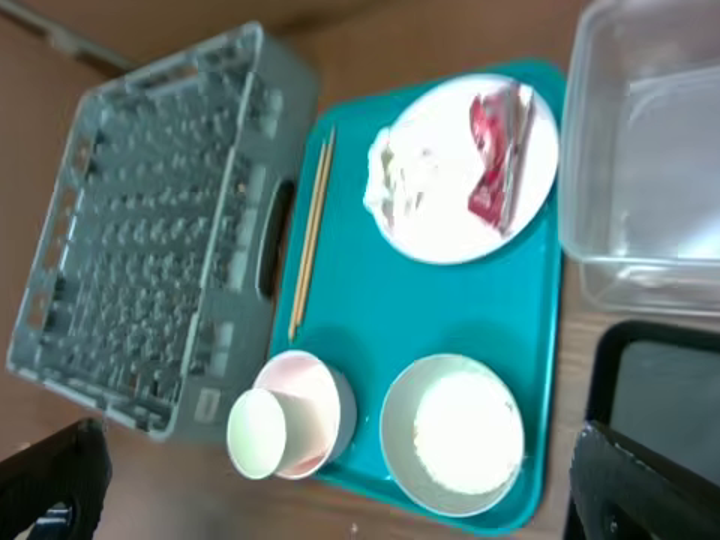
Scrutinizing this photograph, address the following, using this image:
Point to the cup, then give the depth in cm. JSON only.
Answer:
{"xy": [255, 432], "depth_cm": 43.6}

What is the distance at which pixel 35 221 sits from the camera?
0.870m

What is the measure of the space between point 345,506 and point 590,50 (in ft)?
1.430

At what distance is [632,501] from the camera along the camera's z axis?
7.8 centimetres

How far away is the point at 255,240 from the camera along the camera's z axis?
56.6 centimetres

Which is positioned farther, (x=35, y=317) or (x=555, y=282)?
(x=35, y=317)

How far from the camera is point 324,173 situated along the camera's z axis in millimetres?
584

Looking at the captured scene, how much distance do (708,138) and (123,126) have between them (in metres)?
0.844

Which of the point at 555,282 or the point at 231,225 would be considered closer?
the point at 555,282

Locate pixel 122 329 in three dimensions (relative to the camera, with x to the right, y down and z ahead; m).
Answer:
(-0.364, 0.091, 0.727)

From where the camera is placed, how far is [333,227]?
0.561 meters

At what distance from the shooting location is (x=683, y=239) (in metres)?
0.357

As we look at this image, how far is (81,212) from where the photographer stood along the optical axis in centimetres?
85.1

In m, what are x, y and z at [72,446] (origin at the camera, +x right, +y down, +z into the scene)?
(-0.050, 0.030, 0.081)

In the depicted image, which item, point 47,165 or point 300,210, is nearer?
point 300,210

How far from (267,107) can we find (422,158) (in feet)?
0.695

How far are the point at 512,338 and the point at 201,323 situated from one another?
311mm

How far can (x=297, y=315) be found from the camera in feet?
1.815
